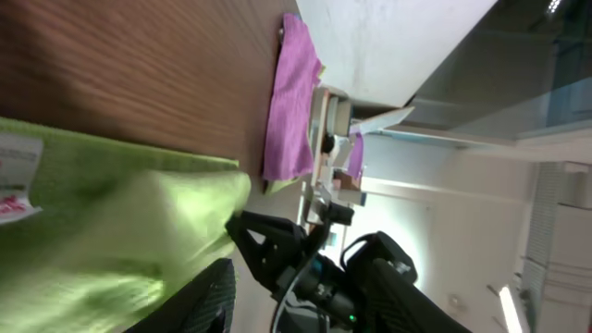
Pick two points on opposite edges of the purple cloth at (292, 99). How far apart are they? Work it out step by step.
True size ≈ 29.4 cm
Edges: (287, 179), (299, 19)
Apparent size = √((299 - 287)² + (179 - 19)²) = 160 px
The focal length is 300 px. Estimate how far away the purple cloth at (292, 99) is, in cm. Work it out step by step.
Depth = focal length · true size / apparent size = 300 · 29.4 / 160 = 55.1 cm
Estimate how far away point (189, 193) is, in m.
0.238
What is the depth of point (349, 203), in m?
1.918
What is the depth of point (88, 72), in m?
0.154
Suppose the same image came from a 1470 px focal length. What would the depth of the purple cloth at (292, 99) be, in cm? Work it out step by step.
Depth = focal length · true size / apparent size = 1470 · 29.4 / 160 = 270.1 cm
